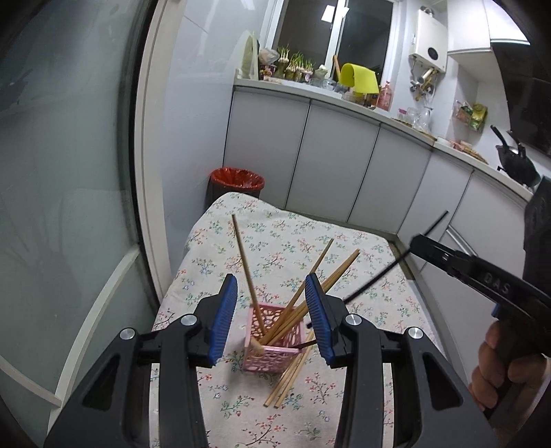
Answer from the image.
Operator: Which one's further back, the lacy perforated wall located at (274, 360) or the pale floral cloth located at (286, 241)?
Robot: The pale floral cloth
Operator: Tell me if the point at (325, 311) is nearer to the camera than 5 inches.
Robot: Yes
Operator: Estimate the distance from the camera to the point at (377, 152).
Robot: 40.3 inches
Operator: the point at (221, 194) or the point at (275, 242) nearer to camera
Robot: The point at (275, 242)
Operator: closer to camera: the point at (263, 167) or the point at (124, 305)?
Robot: The point at (124, 305)
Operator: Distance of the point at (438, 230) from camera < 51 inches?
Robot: Yes
